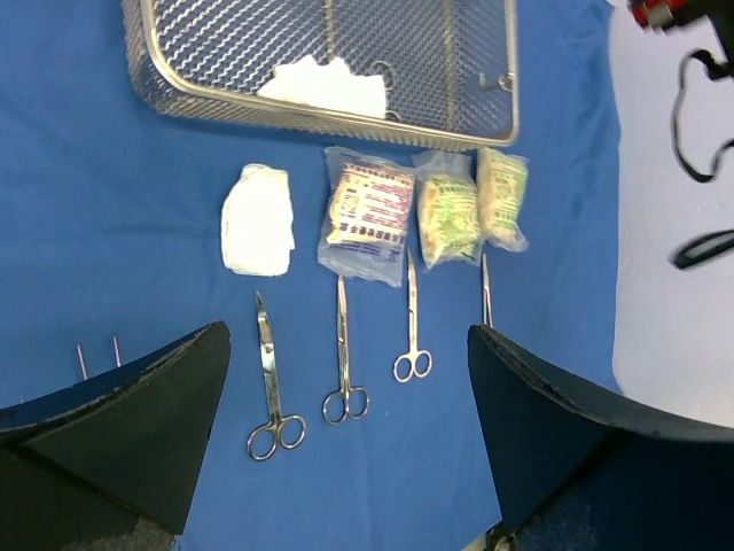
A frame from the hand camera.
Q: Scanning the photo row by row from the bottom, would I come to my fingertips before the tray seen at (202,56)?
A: yes
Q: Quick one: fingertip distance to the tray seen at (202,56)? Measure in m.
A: 0.268 metres
